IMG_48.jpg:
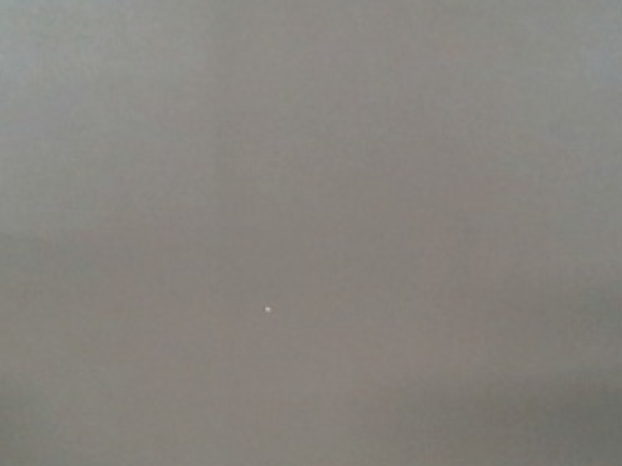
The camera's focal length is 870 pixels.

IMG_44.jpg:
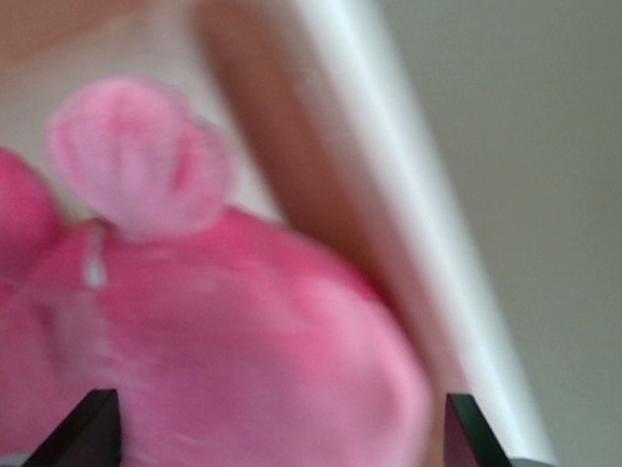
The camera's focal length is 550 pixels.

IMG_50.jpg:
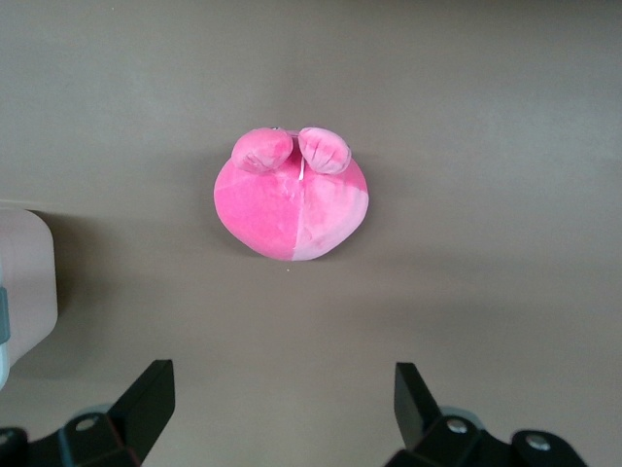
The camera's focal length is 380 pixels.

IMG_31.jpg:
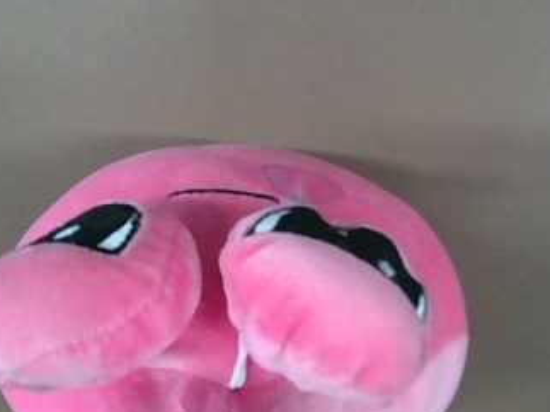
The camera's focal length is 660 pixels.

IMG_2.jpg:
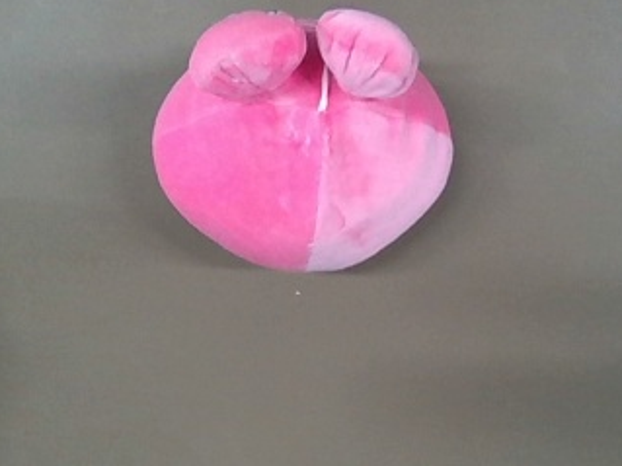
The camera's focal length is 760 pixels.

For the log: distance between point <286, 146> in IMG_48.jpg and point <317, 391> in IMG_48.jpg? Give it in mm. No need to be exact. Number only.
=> 169
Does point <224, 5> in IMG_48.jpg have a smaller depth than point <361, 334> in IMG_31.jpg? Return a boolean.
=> False
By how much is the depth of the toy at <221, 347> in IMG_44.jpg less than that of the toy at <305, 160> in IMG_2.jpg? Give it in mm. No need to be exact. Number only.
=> 238
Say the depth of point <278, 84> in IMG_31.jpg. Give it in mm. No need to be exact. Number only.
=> 304
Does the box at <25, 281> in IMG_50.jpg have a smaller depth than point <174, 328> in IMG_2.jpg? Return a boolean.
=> True
